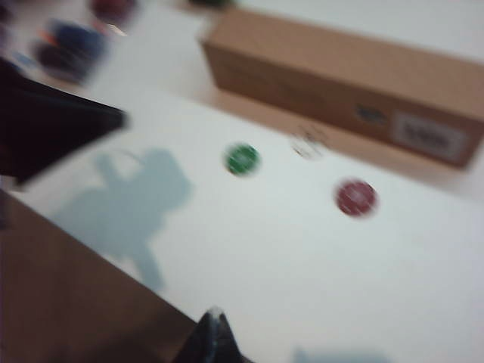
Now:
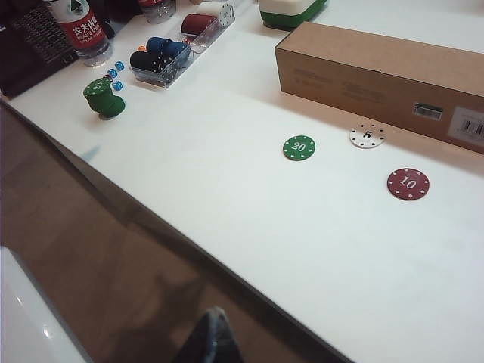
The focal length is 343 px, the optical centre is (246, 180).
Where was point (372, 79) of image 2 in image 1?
[309, 82]
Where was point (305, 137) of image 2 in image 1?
[246, 146]
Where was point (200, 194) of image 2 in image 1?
[134, 223]
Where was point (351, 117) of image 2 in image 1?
[291, 118]
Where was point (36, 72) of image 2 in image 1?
out of view
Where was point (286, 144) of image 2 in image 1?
[227, 155]
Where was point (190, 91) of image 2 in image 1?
[109, 89]
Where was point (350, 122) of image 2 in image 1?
[291, 125]
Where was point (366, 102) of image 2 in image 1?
[305, 103]
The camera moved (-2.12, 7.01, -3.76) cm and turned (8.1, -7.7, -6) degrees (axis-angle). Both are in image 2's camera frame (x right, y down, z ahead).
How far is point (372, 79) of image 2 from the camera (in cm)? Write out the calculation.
In image 1: (309, 82)
Lens distortion: small
Corrected for the turn = (309, 82) rotated by (-8.1, 7.7, 6) degrees = (363, 140)
Parallax in y = 140 − 79 = 61 px
Pixels from centre = 140 − 180 = -40 px
Depth = (focal length × move down − pixels from centre × move ahead) ÷ parallax = (343 × 7.01 − (-40) × (-3.76)) ÷ 61 = (2404.43 − 150.4) ÷ 61 = 2254.03 ÷ 61 = 37.0 cm
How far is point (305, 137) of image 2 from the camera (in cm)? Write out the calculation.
In image 1: (246, 146)
Lens distortion: small
Corrected for the turn = (246, 146) rotated by (-8.1, 7.7, 6) degrees = (293, 197)
Parallax in y = 197 − 137 = 60 px
Pixels from centre = 197 − 180 = 17 px
Depth = (focal length × move down − pixels from centre × move ahead) ÷ parallax = (343 × 7.01 − 17 × (-3.76)) ÷ 60 = (2404.43 − (-63.92)) ÷ 60 = 2468.35 ÷ 60 = 41.1 cm
